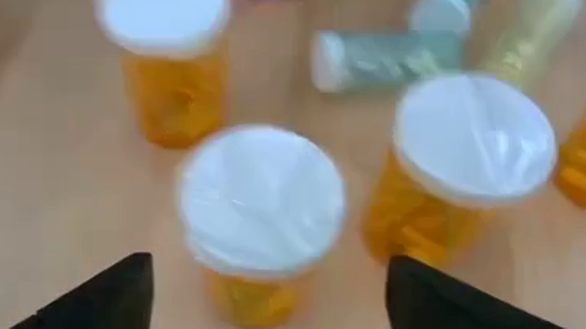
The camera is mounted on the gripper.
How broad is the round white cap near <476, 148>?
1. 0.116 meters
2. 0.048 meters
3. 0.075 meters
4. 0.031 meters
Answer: 2
